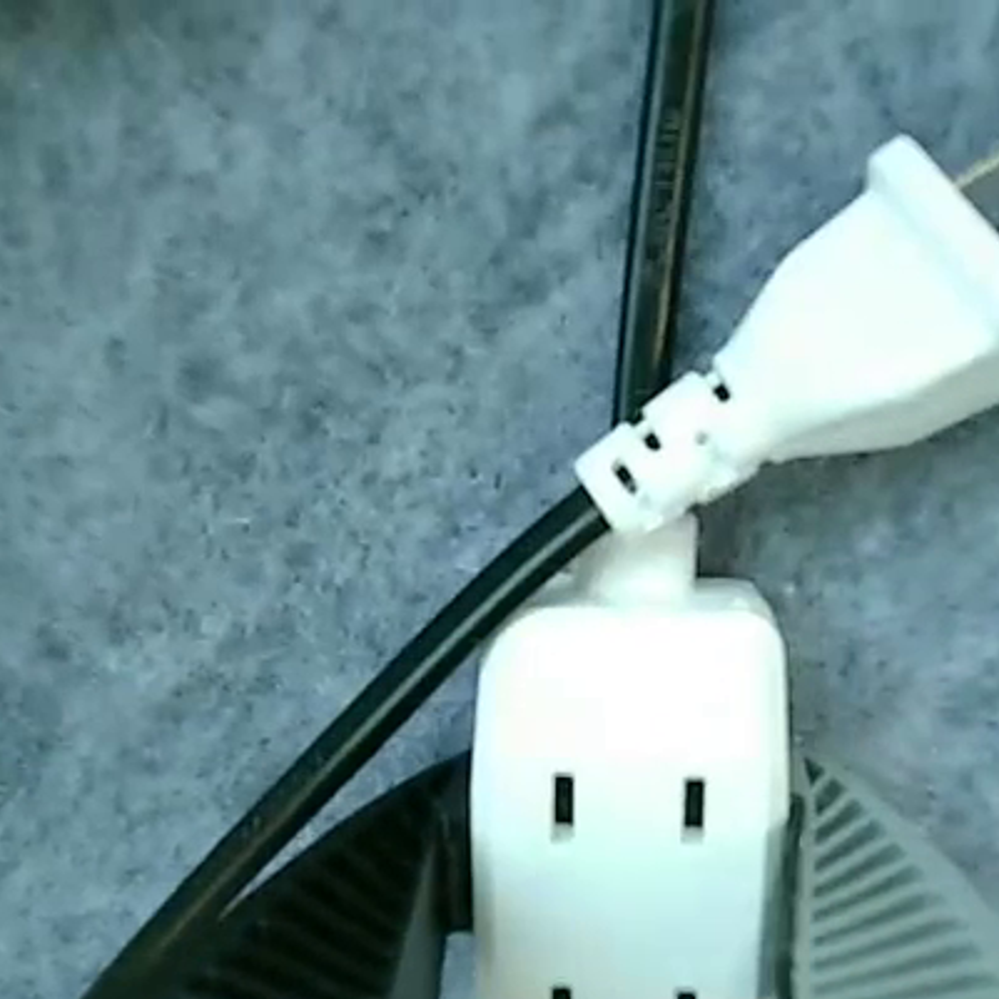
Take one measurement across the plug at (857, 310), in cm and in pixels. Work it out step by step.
Actual span ≈ 2.0 cm
Endpoints: (795, 250), (968, 418)
Apparent span = sqrt((968 - 795)^2 + (418 - 250)^2) = 241 px
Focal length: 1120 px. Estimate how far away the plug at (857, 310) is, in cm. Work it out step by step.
Depth = focal length * actual span / apparent span = 1120 * 2.0 / 241 = 9.3 cm
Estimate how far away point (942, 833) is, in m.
0.121
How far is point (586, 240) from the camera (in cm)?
10.6
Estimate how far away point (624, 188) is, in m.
0.103
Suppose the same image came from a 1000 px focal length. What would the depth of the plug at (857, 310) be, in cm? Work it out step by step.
Depth = focal length * actual span / apparent span = 1000 * 2.0 / 241 = 8.3 cm
